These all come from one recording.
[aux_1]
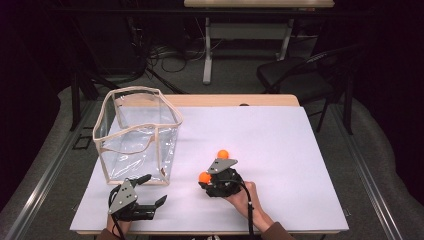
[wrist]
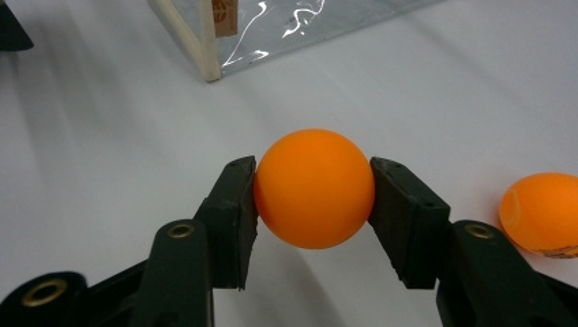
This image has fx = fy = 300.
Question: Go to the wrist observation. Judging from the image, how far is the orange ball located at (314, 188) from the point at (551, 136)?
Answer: roughly 204 millimetres

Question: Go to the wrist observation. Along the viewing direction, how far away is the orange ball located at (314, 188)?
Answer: roughly 69 millimetres

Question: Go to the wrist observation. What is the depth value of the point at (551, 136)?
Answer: roughly 189 millimetres

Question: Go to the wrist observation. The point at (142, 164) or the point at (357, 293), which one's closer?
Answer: the point at (357, 293)

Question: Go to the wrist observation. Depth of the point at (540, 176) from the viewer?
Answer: roughly 140 millimetres

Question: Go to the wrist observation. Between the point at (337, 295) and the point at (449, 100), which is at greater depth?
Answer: the point at (449, 100)

